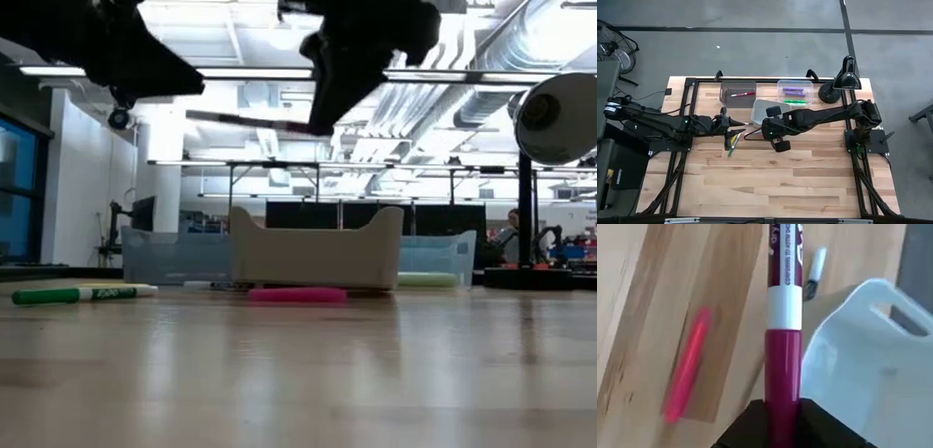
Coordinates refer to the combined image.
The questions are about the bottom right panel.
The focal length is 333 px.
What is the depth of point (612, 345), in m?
0.234
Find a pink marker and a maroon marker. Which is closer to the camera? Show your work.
Pink marker: pixel (688, 366), depth ≈ 25.0 cm
Maroon marker: pixel (783, 304), depth ≈ 9.9 cm
Comparison: 9.9 < 25.0
Answer: maroon marker
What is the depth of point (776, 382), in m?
0.098
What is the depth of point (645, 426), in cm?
24.2
